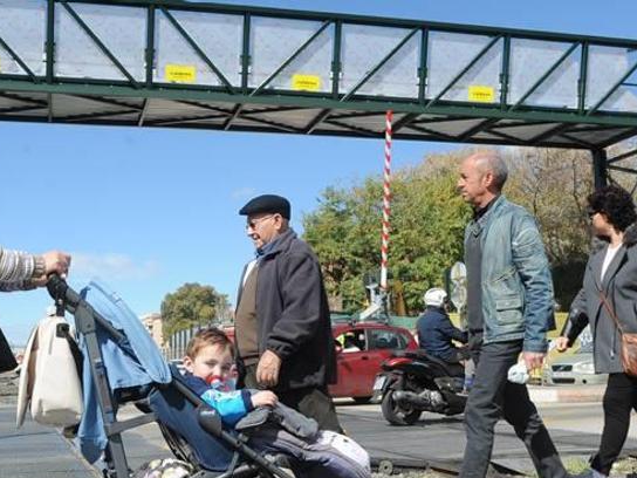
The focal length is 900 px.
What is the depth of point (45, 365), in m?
3.094
